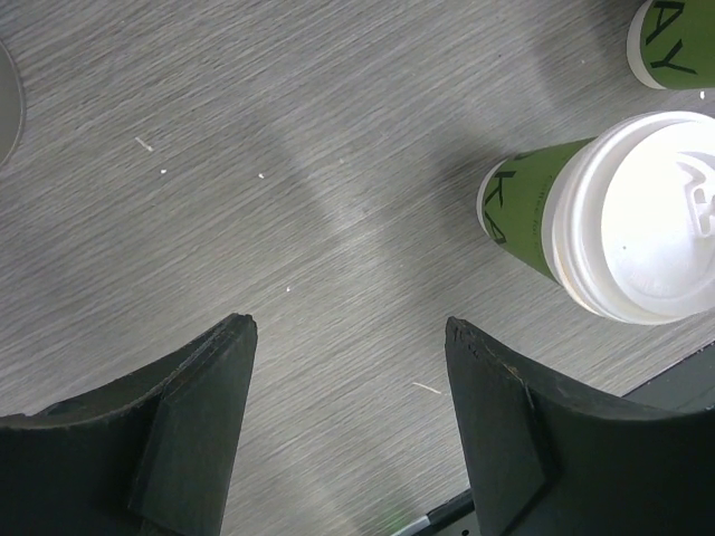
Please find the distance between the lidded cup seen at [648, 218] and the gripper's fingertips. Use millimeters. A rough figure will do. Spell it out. one hundred thirty-one millimetres
